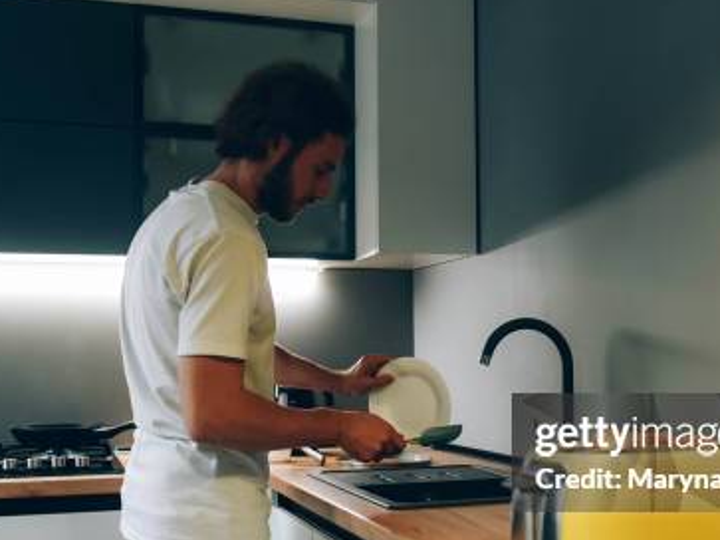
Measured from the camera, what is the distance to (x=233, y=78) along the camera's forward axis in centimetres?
280

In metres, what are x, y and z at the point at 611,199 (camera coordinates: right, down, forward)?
(0.52, -0.15, 2.06)

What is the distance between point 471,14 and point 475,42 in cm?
8

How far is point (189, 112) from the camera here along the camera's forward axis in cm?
275

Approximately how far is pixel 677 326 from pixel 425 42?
4.15 feet

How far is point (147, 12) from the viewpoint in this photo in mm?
2736

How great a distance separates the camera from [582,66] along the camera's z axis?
7.20 feet

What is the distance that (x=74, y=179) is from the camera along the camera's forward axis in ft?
8.56

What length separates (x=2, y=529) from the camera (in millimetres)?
2164

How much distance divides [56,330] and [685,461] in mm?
2256

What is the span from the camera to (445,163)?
2.77 meters

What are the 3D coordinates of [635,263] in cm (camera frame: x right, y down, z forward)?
(55, -1, 197)

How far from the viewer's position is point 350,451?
4.99 ft

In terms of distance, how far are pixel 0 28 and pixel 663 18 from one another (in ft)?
5.41

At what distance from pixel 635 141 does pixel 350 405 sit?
1420mm

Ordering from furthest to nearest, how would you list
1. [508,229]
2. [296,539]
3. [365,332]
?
[365,332] > [508,229] > [296,539]

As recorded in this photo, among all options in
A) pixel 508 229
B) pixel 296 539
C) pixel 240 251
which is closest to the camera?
pixel 240 251

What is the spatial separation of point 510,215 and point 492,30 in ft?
1.72

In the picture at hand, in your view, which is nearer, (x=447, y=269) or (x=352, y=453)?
(x=352, y=453)

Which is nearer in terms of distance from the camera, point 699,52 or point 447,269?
point 699,52

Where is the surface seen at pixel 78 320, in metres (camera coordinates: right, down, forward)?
(-0.79, 0.14, 2.83)

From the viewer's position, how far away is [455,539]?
1381mm

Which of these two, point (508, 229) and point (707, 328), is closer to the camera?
point (707, 328)
